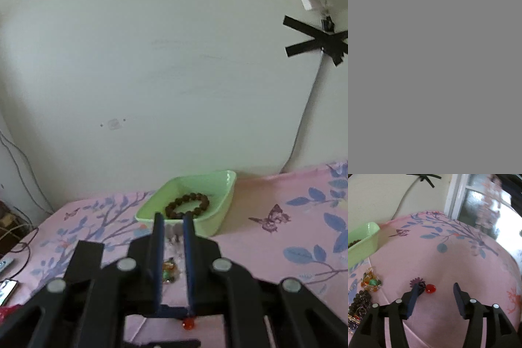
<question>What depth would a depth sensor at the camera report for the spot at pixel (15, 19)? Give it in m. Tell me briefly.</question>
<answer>It's roughly 0.479 m from the lens.</answer>
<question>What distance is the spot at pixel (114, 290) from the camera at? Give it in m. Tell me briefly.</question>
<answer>I'd say 0.066 m.</answer>
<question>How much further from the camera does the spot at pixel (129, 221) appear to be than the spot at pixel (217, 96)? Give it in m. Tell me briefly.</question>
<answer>Depth difference is 0.122 m.</answer>
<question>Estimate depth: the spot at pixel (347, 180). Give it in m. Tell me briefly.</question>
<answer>Depth: 0.337 m.</answer>
